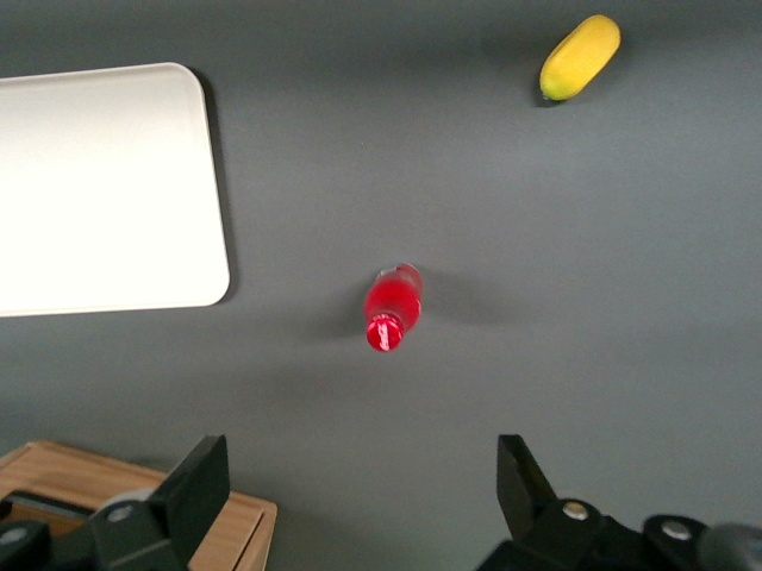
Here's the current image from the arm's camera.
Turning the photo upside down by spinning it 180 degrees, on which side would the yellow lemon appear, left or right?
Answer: left
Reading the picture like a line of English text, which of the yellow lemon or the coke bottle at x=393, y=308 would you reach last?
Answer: the yellow lemon
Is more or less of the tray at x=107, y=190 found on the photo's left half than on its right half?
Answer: more
